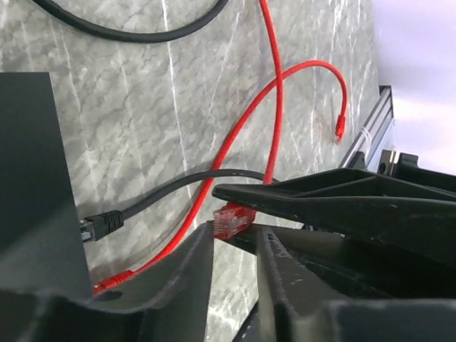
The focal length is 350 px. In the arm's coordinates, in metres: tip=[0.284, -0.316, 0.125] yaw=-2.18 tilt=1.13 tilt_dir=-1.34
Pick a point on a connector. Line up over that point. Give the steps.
Connector: at (233, 218)
Going straight down, the gripper lands at: (224, 231)
Offset right in the picture ≈ 0.005 m
Offset up in the picture ≈ 0.006 m
Picture right, in the arm's axes = (cos(yaw), sin(yaw)) = (cos(-2.18), sin(-2.18)) = (-0.572, -0.820)
Picture up, in the arm's axes = (-sin(yaw), cos(yaw)) = (0.820, -0.572)
Move = offset right × picture right + offset up × picture up = 0.005 × (-0.572, -0.820) + 0.006 × (0.820, -0.572) = (0.002, -0.008) m
Target = tip + move = (0.284, -0.316) + (0.002, -0.008) = (0.286, -0.324) m
Distance to move = √(0.002² + (-0.008)²) = 0.008 m
Lined up to begin with (within 0.02 m)? 0.008 < 0.02, so yes
